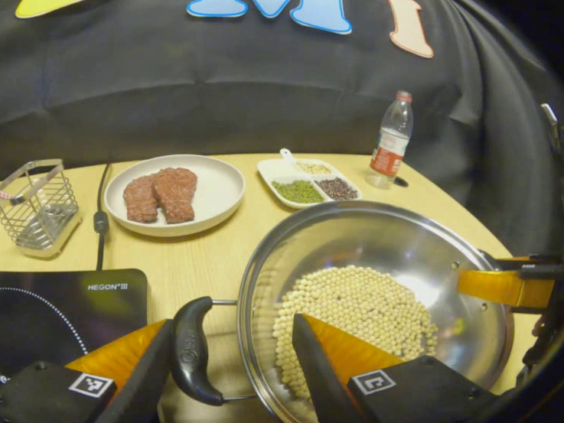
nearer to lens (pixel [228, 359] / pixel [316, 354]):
pixel [316, 354]
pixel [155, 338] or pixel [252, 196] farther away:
pixel [252, 196]
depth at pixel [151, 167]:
39.8 centimeters
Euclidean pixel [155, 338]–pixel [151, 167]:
38.5 centimeters
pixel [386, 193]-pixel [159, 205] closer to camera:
pixel [159, 205]
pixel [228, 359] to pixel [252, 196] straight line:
28.2 centimeters
